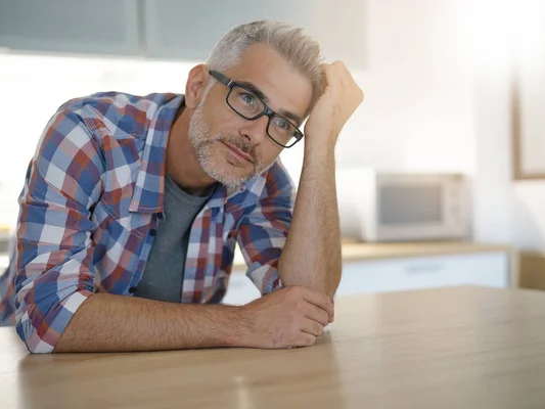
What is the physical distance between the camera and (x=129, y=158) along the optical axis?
139 cm

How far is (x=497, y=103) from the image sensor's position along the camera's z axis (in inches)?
141

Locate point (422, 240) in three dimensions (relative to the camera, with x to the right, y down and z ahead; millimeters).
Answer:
(716, 173, 3480)

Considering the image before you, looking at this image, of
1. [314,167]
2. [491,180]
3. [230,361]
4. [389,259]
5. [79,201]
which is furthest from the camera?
[491,180]

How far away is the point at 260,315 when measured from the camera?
116 centimetres

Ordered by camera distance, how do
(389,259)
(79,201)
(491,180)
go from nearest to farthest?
(79,201) < (389,259) < (491,180)

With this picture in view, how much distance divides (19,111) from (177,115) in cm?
181

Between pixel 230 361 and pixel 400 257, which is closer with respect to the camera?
pixel 230 361

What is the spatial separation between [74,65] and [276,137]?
76.5 inches

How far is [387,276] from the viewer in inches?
117

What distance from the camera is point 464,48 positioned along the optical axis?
369cm

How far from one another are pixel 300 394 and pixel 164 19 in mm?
2448

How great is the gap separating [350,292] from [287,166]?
95cm

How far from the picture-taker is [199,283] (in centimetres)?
156

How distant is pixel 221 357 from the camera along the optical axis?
1044mm

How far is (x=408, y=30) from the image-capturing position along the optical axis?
3775mm

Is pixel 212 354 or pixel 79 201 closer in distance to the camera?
pixel 212 354

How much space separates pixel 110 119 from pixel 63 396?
27.2 inches

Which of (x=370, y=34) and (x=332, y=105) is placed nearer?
(x=332, y=105)

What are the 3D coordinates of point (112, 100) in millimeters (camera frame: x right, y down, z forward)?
(-319, -207, 1460)

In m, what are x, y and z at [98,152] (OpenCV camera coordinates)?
(-0.32, -0.09, 1.33)

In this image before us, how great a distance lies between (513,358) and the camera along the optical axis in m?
1.00

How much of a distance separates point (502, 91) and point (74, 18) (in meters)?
2.04
